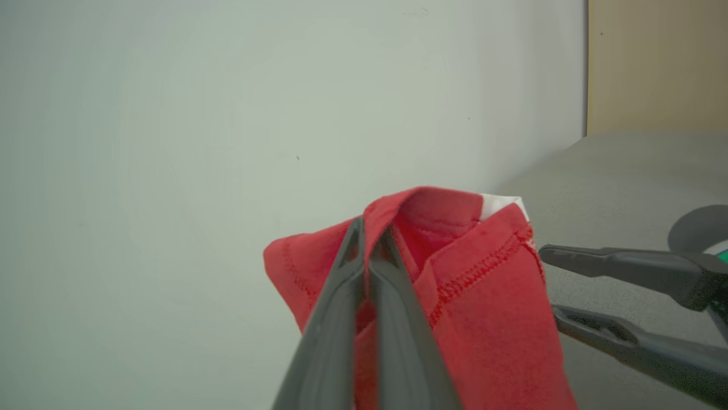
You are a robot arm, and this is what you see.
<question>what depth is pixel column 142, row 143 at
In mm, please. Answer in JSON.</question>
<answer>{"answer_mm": 425}</answer>
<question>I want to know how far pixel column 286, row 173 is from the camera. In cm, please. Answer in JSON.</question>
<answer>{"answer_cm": 57.1}</answer>
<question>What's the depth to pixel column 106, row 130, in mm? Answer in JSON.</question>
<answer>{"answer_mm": 395}</answer>
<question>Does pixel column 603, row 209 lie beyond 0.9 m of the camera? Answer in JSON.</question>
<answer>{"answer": false}</answer>
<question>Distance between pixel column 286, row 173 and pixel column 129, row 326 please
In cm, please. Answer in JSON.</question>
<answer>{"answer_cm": 38.6}</answer>
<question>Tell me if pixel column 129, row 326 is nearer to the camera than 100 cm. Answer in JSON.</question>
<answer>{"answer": true}</answer>
